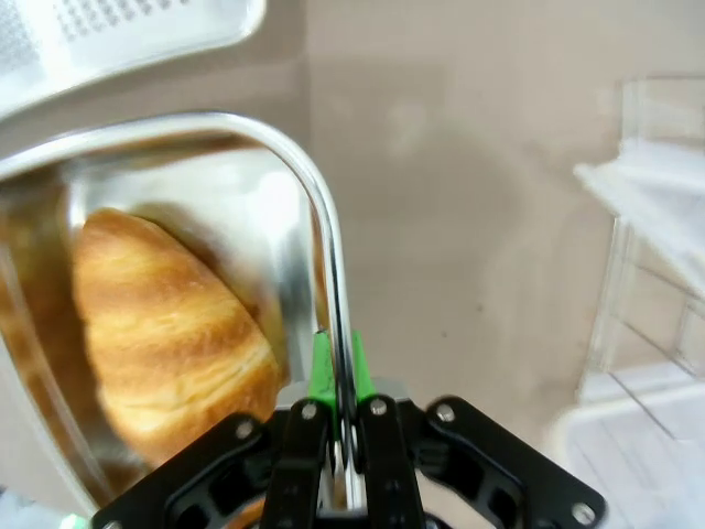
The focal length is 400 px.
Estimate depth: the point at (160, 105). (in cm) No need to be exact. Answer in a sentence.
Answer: As far as I can tell, the point at (160, 105) is 20 centimetres from the camera.
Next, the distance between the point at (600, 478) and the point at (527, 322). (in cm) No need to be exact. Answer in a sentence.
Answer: Going straight from the point at (600, 478) to the point at (527, 322) covers 18 centimetres.
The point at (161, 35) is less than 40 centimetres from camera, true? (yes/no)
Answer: yes
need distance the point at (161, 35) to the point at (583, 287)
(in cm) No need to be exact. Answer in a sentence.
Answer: As the crow flies, the point at (161, 35) to the point at (583, 287) is 30 centimetres.
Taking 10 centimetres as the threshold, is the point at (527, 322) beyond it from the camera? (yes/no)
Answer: yes
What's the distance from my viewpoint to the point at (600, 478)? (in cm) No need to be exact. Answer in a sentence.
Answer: The depth at the point at (600, 478) is 26 centimetres.
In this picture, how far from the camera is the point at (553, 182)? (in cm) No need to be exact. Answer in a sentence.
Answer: Relative to the camera, the point at (553, 182) sits at a depth of 21 centimetres.
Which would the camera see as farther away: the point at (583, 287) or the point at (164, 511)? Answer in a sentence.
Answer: As for the point at (583, 287) and the point at (164, 511), the farther away is the point at (583, 287).
